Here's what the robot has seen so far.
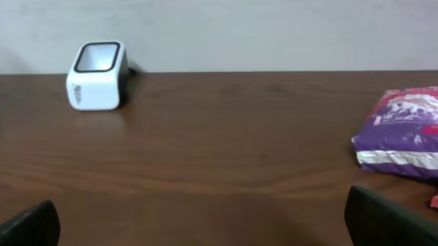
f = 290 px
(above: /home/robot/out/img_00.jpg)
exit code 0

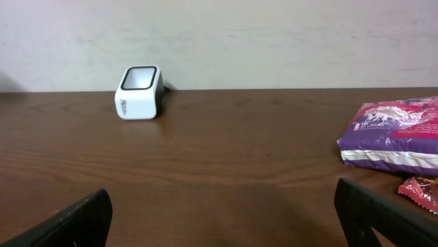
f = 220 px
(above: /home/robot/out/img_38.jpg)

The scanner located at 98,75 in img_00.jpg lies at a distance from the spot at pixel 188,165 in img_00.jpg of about 22.0 cm.
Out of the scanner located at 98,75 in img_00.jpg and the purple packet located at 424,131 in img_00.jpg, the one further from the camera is the scanner.
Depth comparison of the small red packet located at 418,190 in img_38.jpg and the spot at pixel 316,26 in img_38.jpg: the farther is the spot at pixel 316,26 in img_38.jpg.
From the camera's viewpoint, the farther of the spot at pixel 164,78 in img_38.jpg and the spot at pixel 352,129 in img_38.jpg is the spot at pixel 164,78 in img_38.jpg.
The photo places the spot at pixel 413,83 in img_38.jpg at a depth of 56.6 cm.
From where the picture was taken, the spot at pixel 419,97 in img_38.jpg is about 52.9 cm away.
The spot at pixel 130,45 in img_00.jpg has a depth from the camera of 57.7 cm.
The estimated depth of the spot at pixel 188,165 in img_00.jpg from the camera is 36.6 cm.
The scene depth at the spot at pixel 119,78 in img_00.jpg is 46.6 cm.
